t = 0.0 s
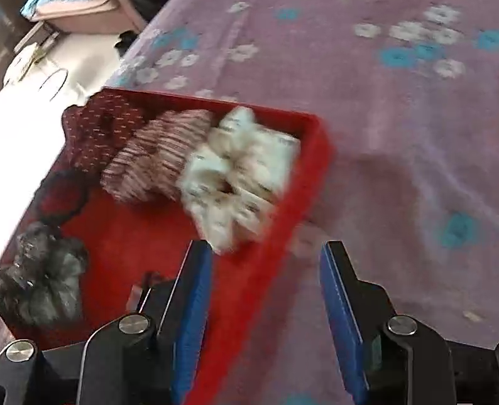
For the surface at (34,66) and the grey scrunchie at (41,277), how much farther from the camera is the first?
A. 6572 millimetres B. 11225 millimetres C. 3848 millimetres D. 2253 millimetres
D
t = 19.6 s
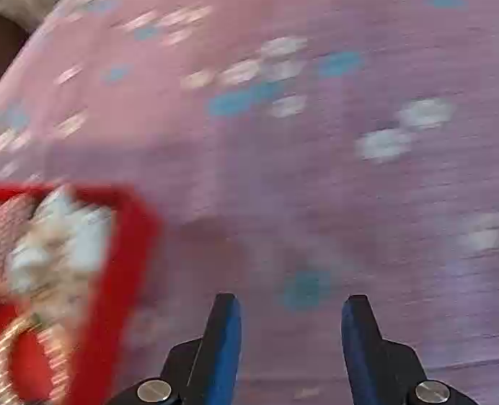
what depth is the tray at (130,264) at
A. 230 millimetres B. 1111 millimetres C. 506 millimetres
A
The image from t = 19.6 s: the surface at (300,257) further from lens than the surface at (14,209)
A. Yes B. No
B
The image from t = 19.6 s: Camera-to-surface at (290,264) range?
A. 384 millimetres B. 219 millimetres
B
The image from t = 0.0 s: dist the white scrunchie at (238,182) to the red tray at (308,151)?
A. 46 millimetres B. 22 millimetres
A
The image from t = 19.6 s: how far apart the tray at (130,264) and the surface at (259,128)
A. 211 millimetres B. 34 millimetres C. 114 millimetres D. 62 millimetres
C
